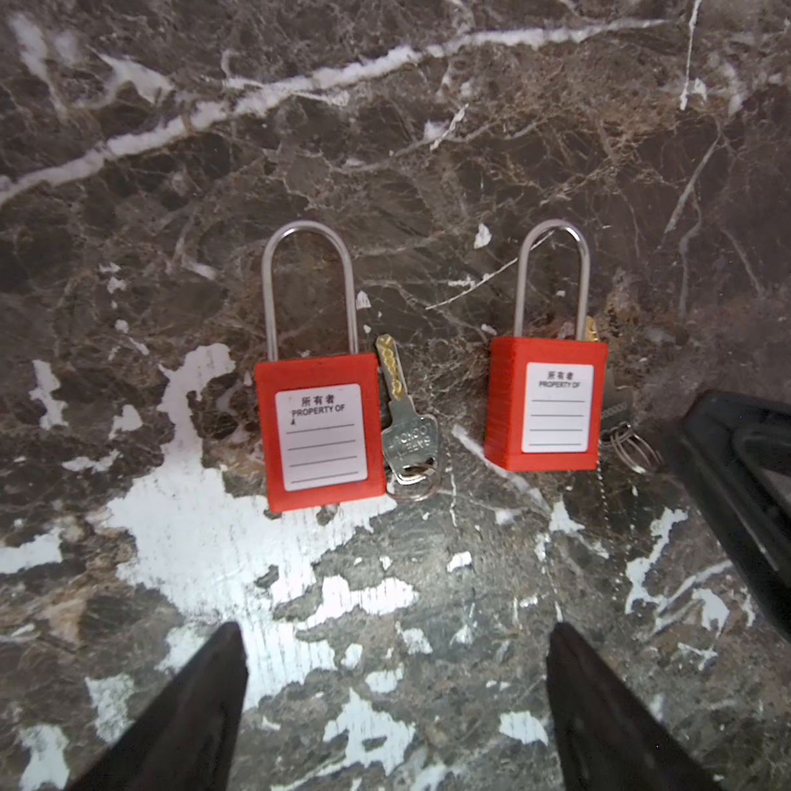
Lining up with the silver shackle at (292, 226) — what's the left/right and up/down move for the gripper? Roughly is fine. Tell me briefly.
Roughly 1 inch to the left and 3 inches up.
Checking alignment with the marble at (41, 174): does the arm go left or right? Tell me briefly.
Left.
So how far away from us is the key at (410, 438) in this picture? Roughly is fine. Tell me briefly.
Somewhere near 7 inches.
Where's the red padlock at (318, 393) relative to the claw, left or right? Tell me briefly.
Confirmed: left.
